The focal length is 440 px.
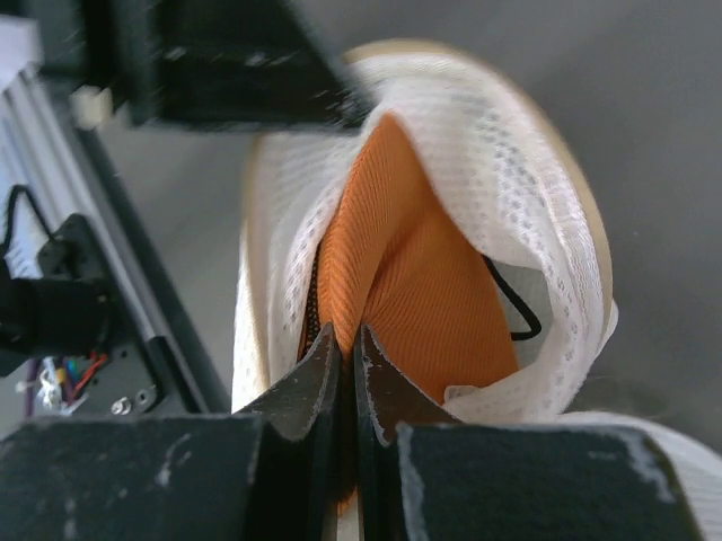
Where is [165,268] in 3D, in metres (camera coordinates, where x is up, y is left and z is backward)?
(0.004, 0.162, -0.363)

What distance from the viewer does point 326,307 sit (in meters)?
0.132

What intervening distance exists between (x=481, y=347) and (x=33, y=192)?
48.4cm

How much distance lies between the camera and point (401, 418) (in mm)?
75

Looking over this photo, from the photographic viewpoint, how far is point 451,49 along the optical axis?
0.276 m

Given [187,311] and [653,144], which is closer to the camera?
[653,144]

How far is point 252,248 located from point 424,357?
0.233ft

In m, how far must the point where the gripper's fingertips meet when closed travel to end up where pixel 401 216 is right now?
0.044

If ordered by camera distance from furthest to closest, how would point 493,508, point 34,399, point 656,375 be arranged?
point 34,399 > point 656,375 > point 493,508

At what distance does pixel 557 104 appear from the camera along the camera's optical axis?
0.247 meters

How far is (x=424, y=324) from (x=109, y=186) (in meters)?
0.369

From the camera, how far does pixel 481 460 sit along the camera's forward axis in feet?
0.108

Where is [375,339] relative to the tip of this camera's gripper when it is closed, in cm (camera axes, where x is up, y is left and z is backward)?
(0.2, -0.8, 2.5)

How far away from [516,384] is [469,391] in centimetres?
1.8

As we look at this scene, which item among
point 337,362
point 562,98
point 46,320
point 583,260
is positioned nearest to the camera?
point 337,362

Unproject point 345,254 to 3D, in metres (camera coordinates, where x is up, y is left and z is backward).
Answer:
(0.006, 0.004, -0.129)

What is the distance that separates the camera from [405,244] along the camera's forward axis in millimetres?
157

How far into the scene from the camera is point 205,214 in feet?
1.146

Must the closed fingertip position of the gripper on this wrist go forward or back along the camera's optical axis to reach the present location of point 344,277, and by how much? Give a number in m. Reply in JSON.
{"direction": "back", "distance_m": 0.023}

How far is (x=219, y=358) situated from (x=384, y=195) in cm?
23.4

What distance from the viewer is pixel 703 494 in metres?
0.203

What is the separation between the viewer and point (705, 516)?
0.202 meters

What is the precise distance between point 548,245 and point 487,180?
0.032 meters

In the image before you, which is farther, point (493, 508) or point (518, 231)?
point (518, 231)

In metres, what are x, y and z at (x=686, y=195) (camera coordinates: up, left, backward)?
(0.039, -0.163, -0.218)

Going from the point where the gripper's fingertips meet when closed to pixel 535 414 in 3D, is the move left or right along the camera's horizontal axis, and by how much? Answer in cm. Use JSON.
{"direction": "right", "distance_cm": 6.2}

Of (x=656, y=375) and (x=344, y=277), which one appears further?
(x=656, y=375)
